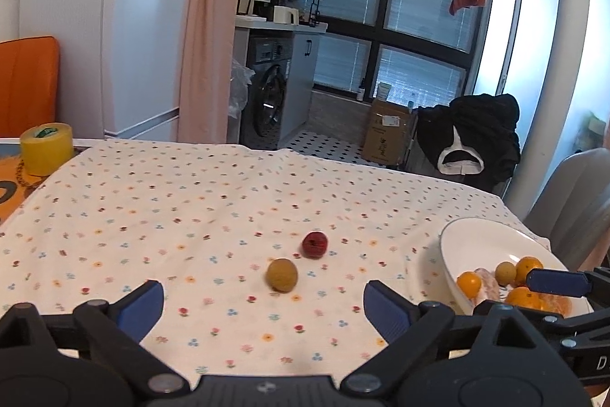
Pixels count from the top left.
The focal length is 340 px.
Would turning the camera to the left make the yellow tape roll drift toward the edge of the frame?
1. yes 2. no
2
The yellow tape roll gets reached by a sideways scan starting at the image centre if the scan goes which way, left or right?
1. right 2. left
2
